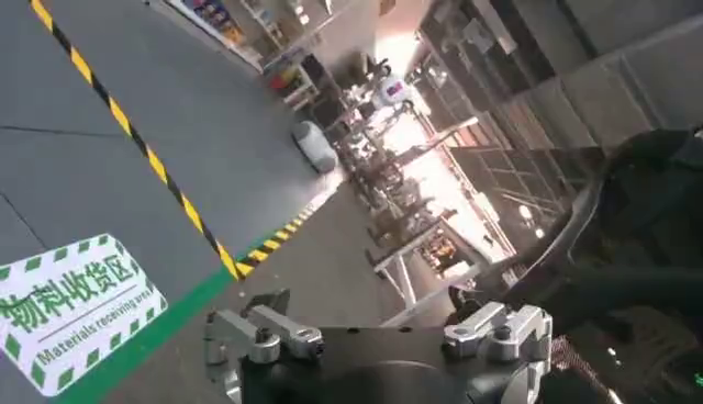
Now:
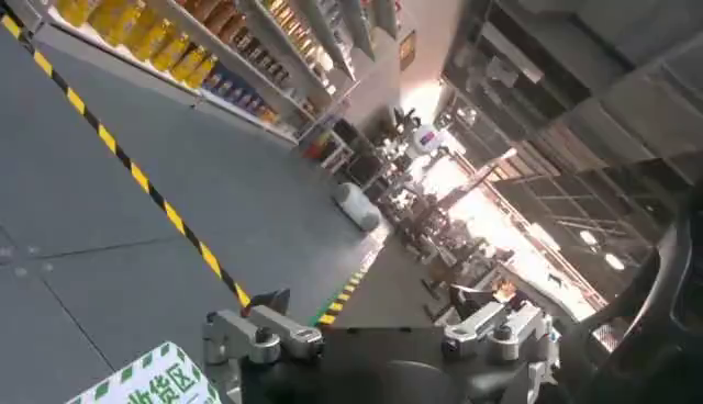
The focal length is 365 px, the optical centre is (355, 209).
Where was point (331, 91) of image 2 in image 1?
[304, 21]
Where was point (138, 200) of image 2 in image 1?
[81, 91]
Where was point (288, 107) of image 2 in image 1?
[255, 28]
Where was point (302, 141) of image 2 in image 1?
[267, 70]
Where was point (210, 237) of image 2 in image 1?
[158, 144]
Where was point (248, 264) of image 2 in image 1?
[197, 179]
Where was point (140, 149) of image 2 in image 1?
[83, 37]
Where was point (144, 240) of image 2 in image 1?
[85, 132]
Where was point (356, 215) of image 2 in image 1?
[313, 155]
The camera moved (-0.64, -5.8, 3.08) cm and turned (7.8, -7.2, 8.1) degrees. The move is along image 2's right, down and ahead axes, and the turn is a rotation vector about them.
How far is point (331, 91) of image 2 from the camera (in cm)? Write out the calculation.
Match in image 1: (304, 21)
Lens distortion: small
With the camera's turn undone = (304, 21) rotated by (-7.8, 7.2, -8.1) degrees = (331, 87)
Shift in y = 87 - 91 = -4 px, too small to triangulate
Depth by eye ≈ 378.5 cm
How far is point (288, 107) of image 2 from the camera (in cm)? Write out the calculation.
Match in image 1: (255, 28)
Lens distortion: small
With the camera's turn undone = (255, 28) rotated by (-7.8, 7.2, -8.1) degrees = (288, 102)
Shift in y = 102 - 107 = -5 px, too small to triangulate
Depth by eye ≈ 363.4 cm
